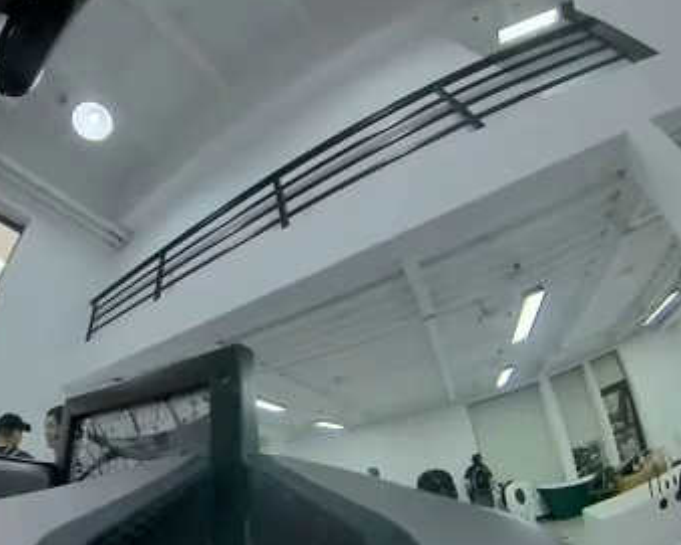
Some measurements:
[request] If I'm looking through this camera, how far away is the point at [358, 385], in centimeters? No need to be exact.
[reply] Around 452 centimeters.
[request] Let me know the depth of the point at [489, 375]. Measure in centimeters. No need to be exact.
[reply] Roughly 546 centimeters.
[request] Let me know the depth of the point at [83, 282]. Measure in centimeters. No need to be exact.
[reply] Around 331 centimeters.
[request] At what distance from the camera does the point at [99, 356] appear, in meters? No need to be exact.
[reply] Roughly 2.36 meters from the viewpoint.
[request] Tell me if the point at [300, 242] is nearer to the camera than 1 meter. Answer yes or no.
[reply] No.
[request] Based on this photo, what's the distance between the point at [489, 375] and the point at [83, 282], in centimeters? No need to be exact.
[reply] Approximately 697 centimeters.
